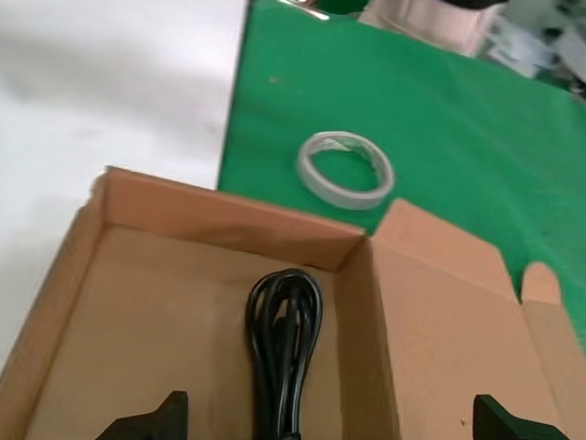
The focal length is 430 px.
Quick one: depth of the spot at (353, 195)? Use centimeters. Approx. 38.1 centimeters.
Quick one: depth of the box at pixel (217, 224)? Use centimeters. Approx. 29.7 centimeters.
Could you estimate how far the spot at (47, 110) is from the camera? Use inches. Approx. 14.0 inches.
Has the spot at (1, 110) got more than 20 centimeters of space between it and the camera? Yes.
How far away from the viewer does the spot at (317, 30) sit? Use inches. Approx. 23.0 inches.
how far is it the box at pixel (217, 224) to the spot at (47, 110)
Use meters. Approx. 0.187 meters.
